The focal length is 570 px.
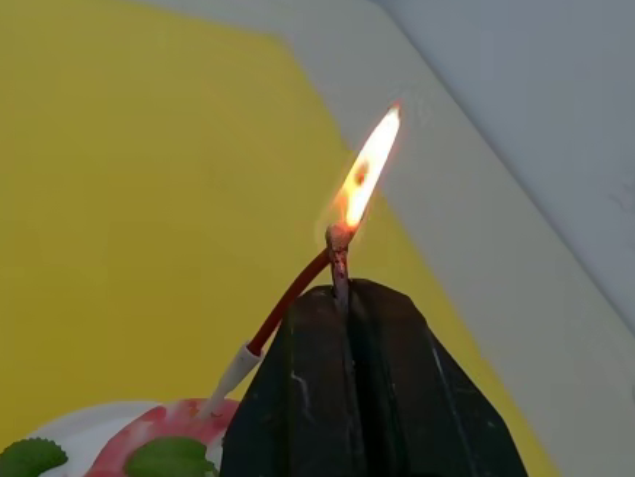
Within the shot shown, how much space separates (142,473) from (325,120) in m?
0.386

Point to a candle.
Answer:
[290,296]

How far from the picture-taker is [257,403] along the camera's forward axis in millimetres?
68

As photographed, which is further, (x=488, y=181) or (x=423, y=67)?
(x=423, y=67)

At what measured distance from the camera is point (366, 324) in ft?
0.260

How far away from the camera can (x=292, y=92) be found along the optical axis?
1.582 feet

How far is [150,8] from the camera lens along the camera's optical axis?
44.3 cm

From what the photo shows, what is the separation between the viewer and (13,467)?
16.9cm

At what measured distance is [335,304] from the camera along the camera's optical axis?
87 millimetres

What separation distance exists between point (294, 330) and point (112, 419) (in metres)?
0.148

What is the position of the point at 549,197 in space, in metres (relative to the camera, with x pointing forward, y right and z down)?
(0.697, 0.279, -0.049)

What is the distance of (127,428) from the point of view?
6.00 inches

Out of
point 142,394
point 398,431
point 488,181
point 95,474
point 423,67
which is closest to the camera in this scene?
point 398,431

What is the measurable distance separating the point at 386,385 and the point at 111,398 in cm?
17.6

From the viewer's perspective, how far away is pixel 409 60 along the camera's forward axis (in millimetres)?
782

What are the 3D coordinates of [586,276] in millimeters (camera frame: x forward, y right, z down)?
(635, 295, 42)

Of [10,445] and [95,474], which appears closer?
[95,474]

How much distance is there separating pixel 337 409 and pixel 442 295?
14.04 inches
